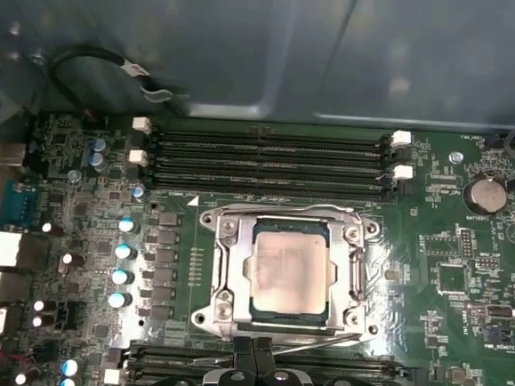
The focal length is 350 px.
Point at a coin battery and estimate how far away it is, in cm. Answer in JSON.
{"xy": [484, 192], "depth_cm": 20.0}
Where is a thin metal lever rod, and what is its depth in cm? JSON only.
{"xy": [310, 346], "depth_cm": 18.7}
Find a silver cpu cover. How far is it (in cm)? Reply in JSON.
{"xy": [226, 263], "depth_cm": 19.4}
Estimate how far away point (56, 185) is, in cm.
20.9
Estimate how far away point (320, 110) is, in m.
0.204
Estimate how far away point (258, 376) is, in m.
0.119
